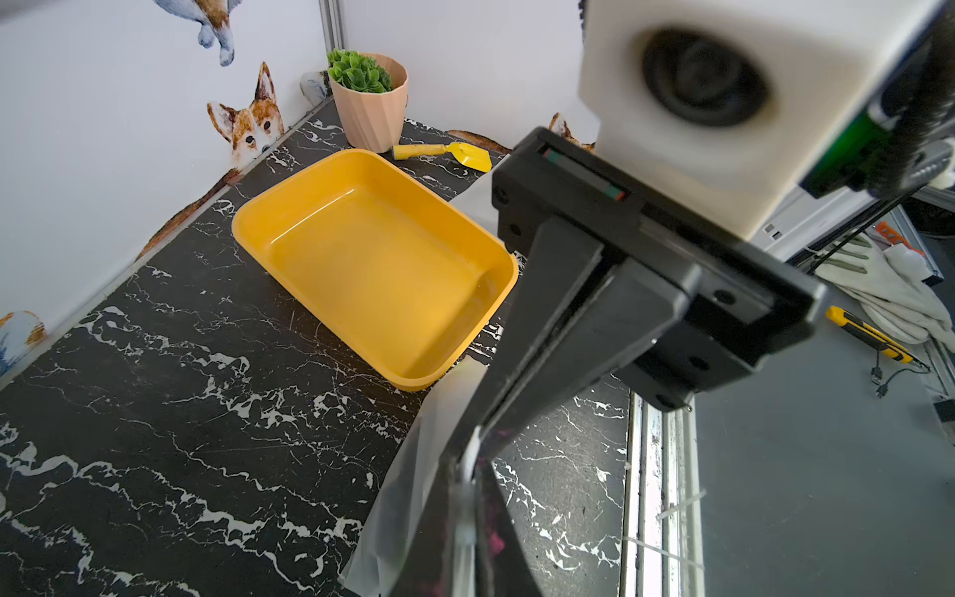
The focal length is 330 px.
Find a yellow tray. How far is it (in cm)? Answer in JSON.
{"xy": [386, 262], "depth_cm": 51.7}
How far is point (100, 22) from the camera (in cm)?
36.0
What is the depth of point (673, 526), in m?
0.398
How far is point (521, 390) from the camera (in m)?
0.094
